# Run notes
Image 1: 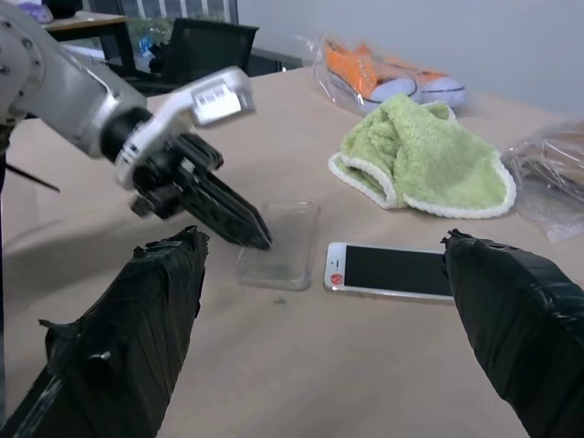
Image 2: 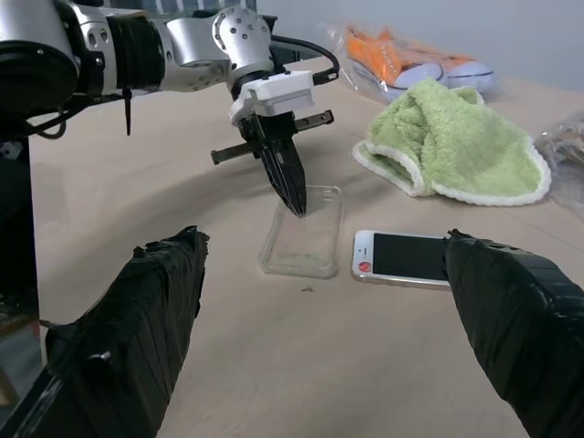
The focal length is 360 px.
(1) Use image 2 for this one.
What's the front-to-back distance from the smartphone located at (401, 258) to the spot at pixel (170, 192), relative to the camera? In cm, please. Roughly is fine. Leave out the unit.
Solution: 10
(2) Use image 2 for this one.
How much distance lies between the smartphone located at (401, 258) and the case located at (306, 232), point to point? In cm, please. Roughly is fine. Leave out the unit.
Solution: 8
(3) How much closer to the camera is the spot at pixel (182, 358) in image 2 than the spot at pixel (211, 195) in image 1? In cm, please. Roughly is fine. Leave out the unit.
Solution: 18
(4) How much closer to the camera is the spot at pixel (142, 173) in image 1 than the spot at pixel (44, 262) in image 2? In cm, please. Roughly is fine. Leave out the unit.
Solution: 6
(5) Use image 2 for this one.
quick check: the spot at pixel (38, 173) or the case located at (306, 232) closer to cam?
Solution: case located at (306, 232)
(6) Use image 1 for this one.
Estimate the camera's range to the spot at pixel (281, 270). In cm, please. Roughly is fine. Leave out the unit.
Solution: 29
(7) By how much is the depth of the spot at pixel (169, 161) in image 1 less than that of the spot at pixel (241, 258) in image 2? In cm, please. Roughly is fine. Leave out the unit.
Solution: 5
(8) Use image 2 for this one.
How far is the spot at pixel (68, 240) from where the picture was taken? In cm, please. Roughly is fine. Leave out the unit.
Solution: 33
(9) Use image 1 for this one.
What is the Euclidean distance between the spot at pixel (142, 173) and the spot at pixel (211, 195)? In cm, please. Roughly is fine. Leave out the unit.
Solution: 5
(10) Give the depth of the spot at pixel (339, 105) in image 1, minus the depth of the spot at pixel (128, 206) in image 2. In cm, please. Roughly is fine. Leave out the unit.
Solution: 21
